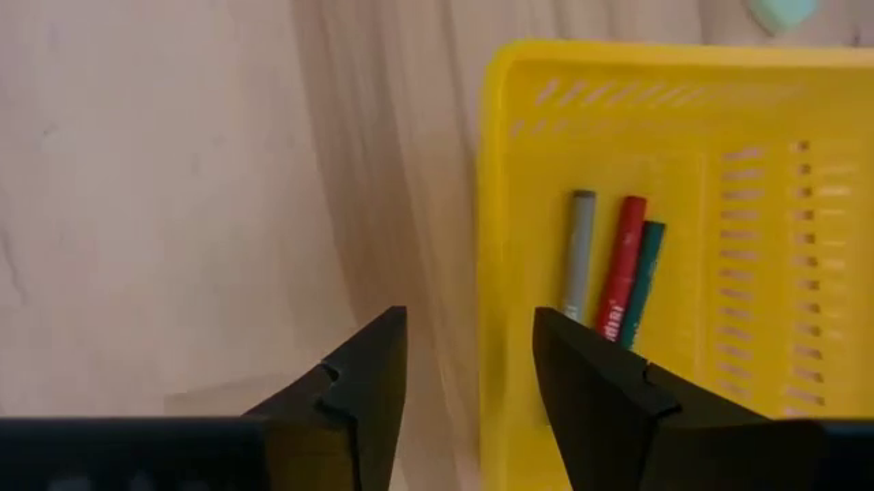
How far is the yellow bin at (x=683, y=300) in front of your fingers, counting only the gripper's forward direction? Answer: The yellow bin at (x=683, y=300): 2.0 inches.
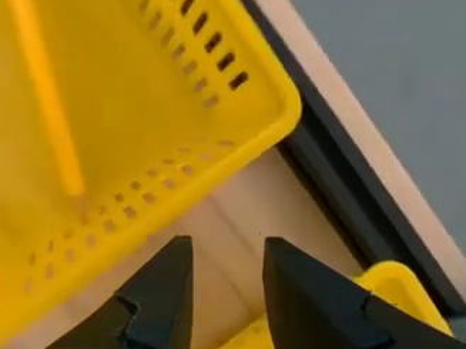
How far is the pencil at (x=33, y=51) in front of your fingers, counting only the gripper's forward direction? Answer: The pencil at (x=33, y=51): 2.8 inches.
